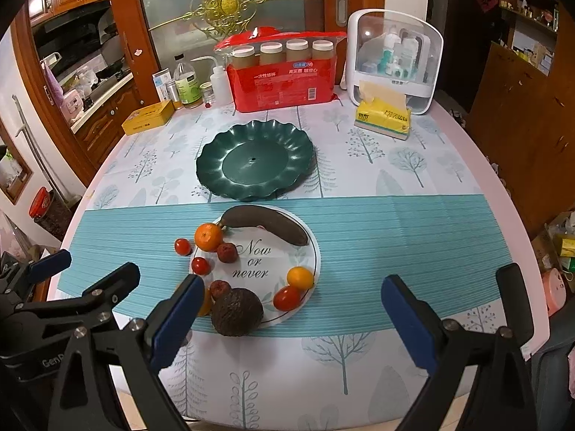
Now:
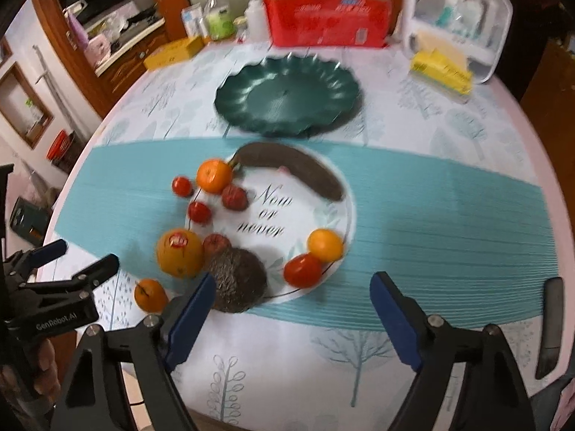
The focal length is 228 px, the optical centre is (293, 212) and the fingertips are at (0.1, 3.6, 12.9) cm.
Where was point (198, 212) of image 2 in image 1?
[200, 266]
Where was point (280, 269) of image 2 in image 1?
[270, 301]
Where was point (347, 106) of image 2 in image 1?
[304, 167]
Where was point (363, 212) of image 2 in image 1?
[326, 249]
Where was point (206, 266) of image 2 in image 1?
[217, 305]
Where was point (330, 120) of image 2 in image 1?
[291, 181]
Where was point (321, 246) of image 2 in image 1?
[297, 279]
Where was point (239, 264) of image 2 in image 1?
[243, 299]
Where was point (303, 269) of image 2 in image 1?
[287, 297]
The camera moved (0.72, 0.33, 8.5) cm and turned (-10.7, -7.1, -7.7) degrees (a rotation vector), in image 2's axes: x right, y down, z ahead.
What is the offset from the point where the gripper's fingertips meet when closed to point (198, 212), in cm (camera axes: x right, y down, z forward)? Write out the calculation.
Same point in image 1: (200, 266)
Lens distortion: too large to triangulate
Depth by eye ≈ 24.6 cm
Right of the camera ≈ -10.9 cm
Down from the camera ≈ 0.1 cm
Offset = (right, down, depth) - fingertips = (-10.9, 0.1, 24.6) - (0.1, 3.6, 12.9) = (-11.0, -3.5, 11.7) cm
Is that point where the fingertips would close? no
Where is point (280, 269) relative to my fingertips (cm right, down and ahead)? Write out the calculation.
Same point in image 1: (270, 301)
Lens distortion: too large to triangulate
Depth by eye ≈ 22.9 cm
Right of the camera ≈ -1.2 cm
Down from the camera ≈ 5.9 cm
Offset = (right, down, depth) - fingertips = (-1.2, 5.9, 22.9) - (0.1, 3.6, 12.9) = (-1.3, 2.3, 10.0) cm
Is that point where the fingertips would close? no
